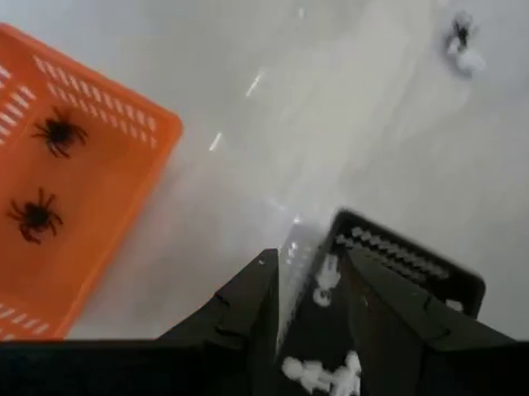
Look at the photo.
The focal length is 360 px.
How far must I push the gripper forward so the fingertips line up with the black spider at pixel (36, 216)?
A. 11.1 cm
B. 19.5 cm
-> A
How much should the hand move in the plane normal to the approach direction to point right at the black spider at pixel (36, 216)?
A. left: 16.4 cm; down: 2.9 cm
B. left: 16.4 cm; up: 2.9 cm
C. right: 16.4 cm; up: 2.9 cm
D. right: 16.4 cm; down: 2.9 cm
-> A
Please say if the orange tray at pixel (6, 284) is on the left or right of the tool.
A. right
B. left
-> B
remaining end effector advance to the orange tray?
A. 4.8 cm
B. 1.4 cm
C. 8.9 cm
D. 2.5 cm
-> C
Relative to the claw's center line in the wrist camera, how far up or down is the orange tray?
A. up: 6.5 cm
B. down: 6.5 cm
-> B
